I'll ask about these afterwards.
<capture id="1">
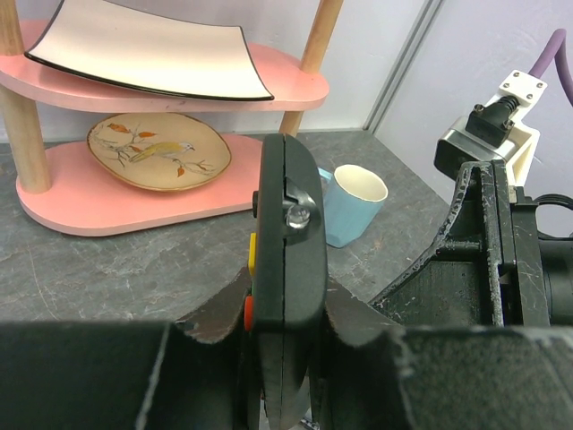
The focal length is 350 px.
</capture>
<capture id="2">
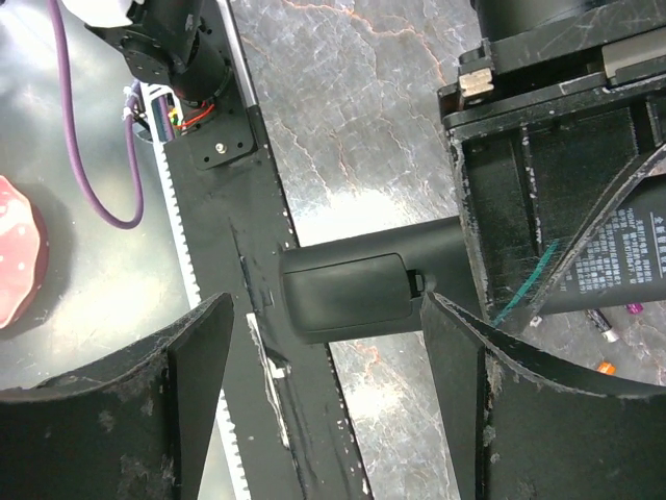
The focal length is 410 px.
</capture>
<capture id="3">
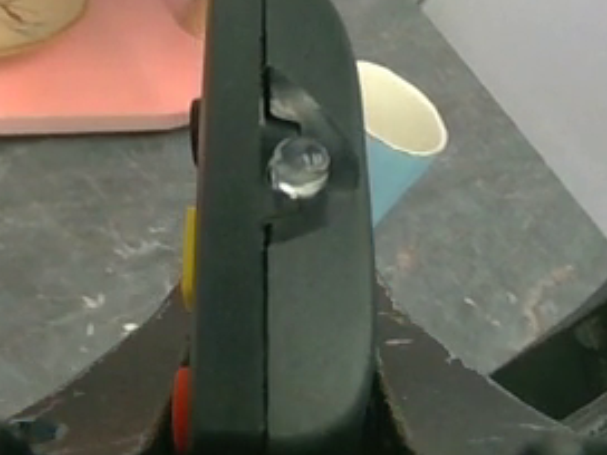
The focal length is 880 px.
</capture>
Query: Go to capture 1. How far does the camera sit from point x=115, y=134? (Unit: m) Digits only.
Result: 0.522
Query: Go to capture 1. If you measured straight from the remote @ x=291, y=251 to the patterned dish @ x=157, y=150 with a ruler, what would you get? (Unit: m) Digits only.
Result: 0.517
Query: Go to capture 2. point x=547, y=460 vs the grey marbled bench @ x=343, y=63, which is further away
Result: grey marbled bench @ x=343, y=63
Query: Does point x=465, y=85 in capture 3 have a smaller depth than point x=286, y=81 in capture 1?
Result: nope
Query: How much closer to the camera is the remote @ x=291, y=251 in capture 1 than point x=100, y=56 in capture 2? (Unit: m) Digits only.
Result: 0.426
